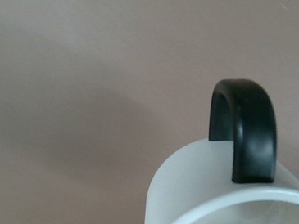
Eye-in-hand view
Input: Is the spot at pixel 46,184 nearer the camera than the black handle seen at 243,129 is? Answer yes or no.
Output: no
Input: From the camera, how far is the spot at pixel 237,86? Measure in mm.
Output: 130 millimetres
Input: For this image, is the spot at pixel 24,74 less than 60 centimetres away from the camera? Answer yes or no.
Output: yes
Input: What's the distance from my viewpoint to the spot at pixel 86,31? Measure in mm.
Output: 360 millimetres
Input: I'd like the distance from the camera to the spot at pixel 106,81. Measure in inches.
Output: 14.2 inches
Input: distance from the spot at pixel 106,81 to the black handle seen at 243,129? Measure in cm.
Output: 26.1 centimetres
